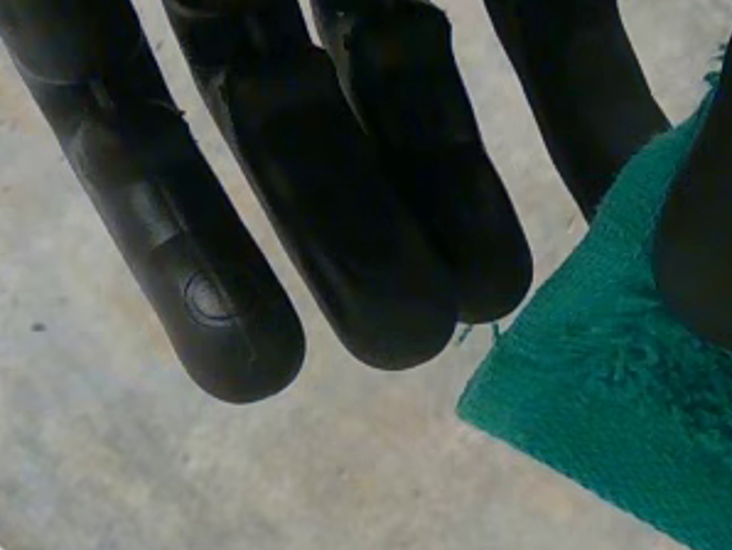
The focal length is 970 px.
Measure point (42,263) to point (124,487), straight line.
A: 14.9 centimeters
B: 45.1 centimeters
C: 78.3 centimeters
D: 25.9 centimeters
A: 14.9 centimeters
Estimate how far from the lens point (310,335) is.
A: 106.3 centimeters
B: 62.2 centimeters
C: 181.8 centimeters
B: 62.2 centimeters
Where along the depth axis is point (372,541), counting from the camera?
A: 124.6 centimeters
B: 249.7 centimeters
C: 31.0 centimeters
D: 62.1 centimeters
D: 62.1 centimeters
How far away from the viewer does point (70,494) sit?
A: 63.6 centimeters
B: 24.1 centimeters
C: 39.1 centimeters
A: 63.6 centimeters
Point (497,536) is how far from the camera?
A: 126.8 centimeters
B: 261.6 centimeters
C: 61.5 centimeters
C: 61.5 centimeters
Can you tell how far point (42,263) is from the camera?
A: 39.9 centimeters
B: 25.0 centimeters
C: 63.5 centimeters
C: 63.5 centimeters
